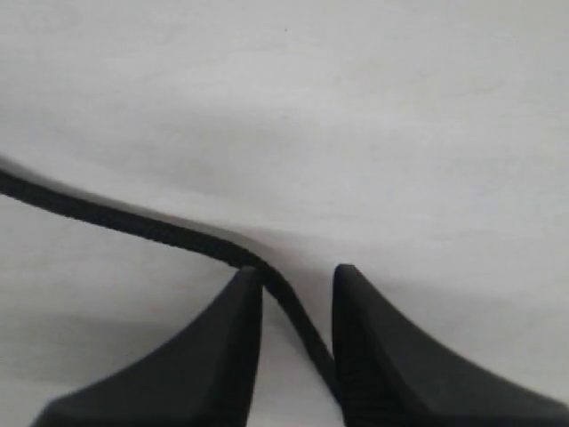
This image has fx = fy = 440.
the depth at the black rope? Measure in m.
0.148 m
